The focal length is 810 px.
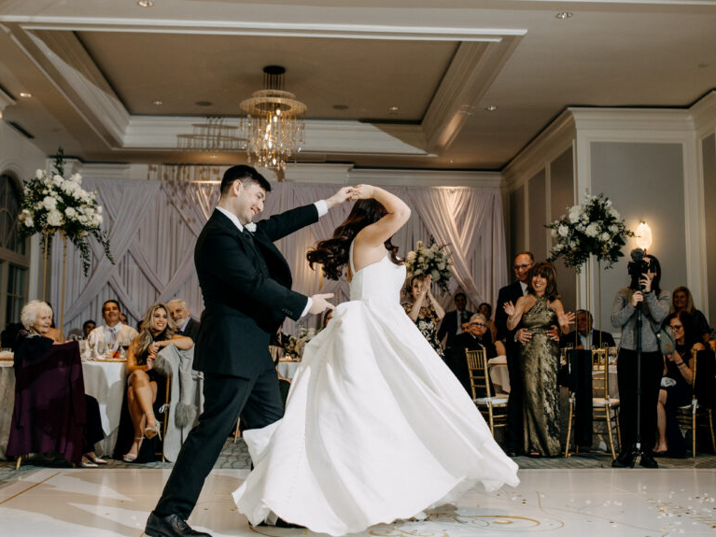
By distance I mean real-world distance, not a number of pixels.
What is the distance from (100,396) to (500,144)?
6.84m

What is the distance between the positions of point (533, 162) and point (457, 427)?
841cm

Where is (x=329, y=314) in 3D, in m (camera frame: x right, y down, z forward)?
(-0.35, 0.55, 9.79)

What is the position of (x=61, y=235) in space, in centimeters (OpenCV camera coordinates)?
(-299, -33, 808)

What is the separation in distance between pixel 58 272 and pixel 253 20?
238 inches

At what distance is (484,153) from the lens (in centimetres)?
1186

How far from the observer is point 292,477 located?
3.47 meters

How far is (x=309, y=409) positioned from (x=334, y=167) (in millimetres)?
8627

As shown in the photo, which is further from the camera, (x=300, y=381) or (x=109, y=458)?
(x=109, y=458)

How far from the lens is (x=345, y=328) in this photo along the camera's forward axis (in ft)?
12.3

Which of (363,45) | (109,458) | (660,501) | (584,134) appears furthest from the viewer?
(584,134)

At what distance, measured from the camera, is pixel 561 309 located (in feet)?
22.7

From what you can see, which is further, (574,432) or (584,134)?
(584,134)

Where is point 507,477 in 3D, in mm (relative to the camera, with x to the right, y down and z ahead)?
(680, 953, 3726)

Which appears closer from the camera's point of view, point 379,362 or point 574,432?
point 379,362

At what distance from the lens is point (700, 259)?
9.46 meters

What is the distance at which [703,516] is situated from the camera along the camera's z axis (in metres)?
4.17

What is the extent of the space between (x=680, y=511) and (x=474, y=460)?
1.40m

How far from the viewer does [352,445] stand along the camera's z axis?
3514mm

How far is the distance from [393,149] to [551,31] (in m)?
4.36

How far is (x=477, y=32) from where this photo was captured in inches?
284

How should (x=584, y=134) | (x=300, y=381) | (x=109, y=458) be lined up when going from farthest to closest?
(x=584, y=134) → (x=109, y=458) → (x=300, y=381)

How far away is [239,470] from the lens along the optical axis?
19.3 feet
